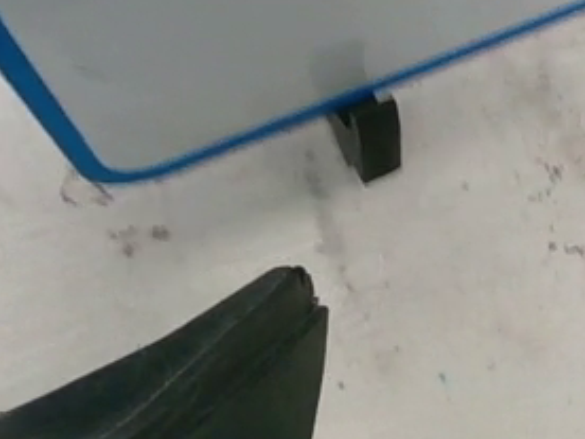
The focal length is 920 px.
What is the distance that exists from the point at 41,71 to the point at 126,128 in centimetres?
4.1

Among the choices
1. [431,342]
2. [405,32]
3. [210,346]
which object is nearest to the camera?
[210,346]

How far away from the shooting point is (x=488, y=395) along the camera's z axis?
1.025ft

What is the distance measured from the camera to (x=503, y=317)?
0.309 metres

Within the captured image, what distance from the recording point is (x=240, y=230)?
292mm

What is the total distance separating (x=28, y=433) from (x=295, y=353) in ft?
0.172

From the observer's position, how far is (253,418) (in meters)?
0.118

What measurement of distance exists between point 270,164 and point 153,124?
0.192 ft

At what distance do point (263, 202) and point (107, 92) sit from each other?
8.7cm

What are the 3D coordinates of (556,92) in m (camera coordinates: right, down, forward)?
(0.089, -0.043, 0.300)

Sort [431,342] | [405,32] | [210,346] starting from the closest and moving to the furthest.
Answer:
[210,346] → [405,32] → [431,342]

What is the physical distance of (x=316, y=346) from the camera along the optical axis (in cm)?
15.2

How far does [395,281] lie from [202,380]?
20.4cm

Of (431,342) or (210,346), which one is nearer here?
(210,346)

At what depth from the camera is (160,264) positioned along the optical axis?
0.290m

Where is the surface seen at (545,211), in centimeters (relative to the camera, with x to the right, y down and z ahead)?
(8.7, -0.3, 30.6)

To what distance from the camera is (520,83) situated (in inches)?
11.73

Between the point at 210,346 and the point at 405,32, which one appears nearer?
the point at 210,346

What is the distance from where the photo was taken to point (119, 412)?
0.310 ft

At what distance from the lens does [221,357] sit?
10.9 centimetres

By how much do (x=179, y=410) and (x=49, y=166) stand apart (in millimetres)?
198

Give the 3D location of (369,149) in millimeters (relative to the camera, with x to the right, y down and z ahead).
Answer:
(24, -21, 273)
